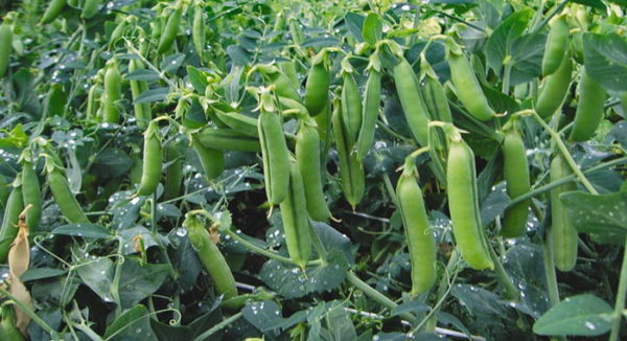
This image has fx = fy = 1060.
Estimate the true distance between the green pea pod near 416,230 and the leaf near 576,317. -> 11.1 cm.
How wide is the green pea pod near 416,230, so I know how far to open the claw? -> 1.5 cm.
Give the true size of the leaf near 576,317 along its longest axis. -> 4.3 cm.
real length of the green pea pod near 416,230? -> 7.9 cm.
